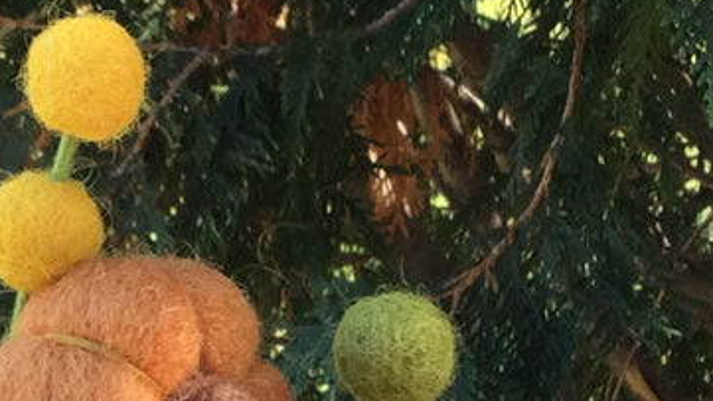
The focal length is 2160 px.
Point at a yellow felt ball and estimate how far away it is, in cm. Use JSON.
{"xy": [85, 78], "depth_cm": 39.3}
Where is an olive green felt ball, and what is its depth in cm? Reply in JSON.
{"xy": [394, 350], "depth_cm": 40.3}
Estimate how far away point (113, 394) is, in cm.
39.3
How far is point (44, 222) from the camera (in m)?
0.404
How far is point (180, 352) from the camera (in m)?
0.403
